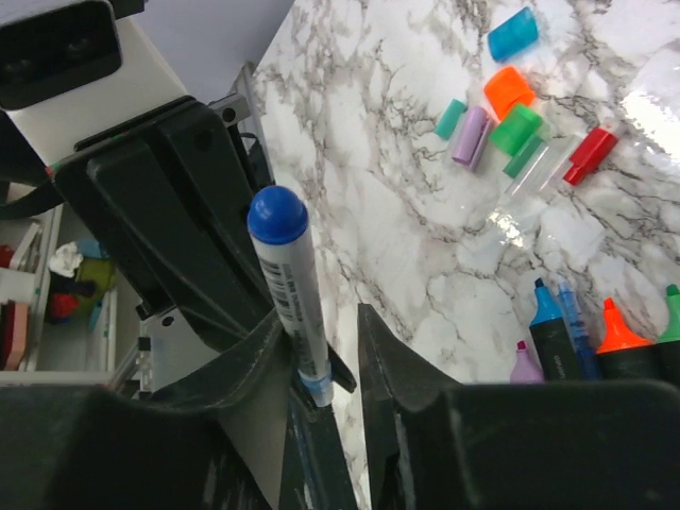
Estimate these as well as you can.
Q: Tell me the width of the blue cap @ (277, 215) in the real world. Tell me briefly.
A: Somewhere near 1.0 cm.
Q: How much is the width of the lilac cap @ (475, 128)? Tell me briefly.
A: Maybe 1.9 cm.
Q: gripper aperture needed for the red cap @ (598, 143)? Tell me briefly.
A: About 1.5 cm across.
